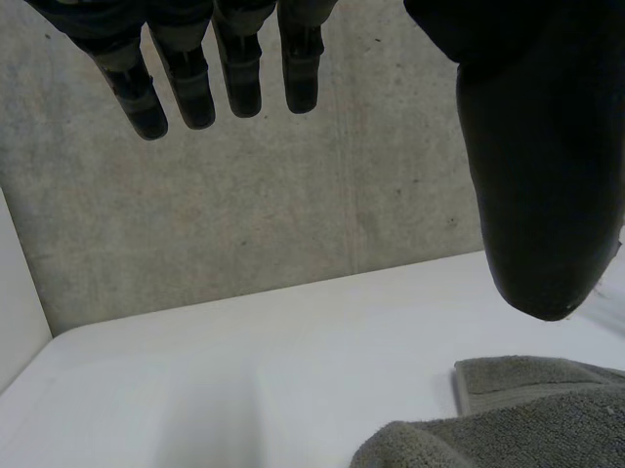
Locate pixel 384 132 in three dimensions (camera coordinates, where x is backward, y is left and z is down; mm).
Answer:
(-708, -131, -195)

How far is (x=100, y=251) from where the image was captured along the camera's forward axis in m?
0.658

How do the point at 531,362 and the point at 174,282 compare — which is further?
the point at 174,282

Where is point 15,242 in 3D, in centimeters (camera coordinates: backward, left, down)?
(-61.5, 48.3, 0.8)

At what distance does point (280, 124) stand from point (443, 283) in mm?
410

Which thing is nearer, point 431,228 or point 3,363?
point 3,363

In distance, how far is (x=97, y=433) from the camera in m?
0.423

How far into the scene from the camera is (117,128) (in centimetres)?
61.6

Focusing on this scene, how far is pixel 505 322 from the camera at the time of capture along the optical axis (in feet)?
1.920

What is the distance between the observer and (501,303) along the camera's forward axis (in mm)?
631

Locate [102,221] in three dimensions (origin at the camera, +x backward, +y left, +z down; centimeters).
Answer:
(-64.7, 35.9, -2.6)

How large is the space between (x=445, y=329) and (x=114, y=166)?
58.9 centimetres

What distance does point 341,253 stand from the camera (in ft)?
2.461

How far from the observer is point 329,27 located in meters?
0.645

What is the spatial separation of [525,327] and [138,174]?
663 millimetres

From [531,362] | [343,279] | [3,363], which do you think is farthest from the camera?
[343,279]

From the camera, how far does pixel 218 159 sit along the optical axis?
0.660 m

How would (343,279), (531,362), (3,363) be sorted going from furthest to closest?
(343,279) > (3,363) > (531,362)

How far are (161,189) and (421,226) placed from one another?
0.494 meters

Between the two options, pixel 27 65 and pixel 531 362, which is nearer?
pixel 531 362

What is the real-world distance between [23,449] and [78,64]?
526 millimetres

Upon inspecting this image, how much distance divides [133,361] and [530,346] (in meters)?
0.559

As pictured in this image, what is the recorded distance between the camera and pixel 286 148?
2.231ft
